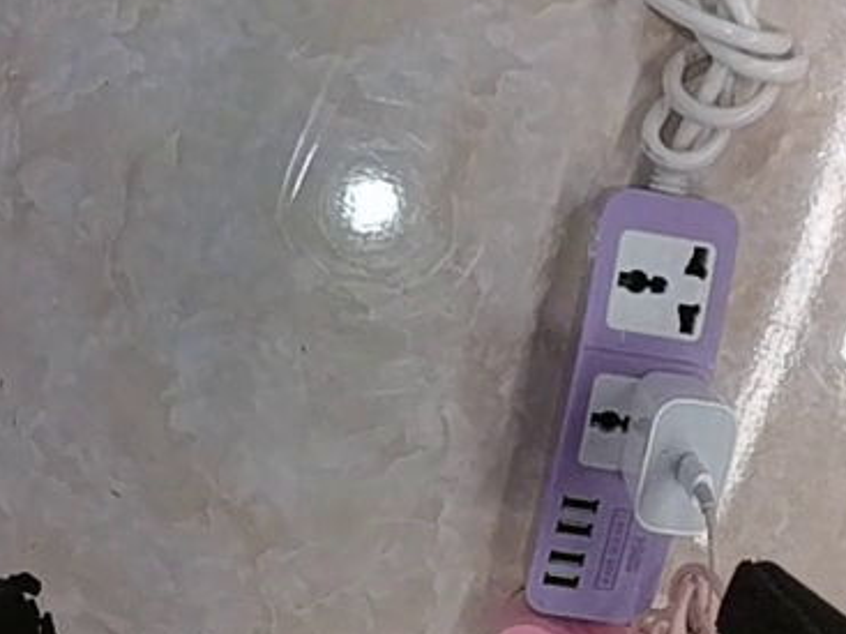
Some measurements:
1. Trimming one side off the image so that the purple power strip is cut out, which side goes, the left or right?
right
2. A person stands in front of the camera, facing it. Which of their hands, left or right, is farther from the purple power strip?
right
